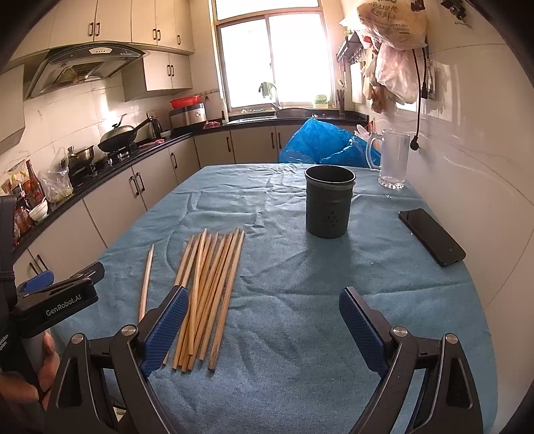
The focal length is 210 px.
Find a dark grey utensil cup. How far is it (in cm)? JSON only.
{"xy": [329, 200], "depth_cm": 28.7}
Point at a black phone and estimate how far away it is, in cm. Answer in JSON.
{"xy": [431, 235], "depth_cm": 28.3}
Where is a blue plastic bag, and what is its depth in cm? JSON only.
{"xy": [320, 144], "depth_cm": 82.6}
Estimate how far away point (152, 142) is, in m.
1.328
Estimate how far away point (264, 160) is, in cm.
160.3
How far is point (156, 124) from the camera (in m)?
1.561
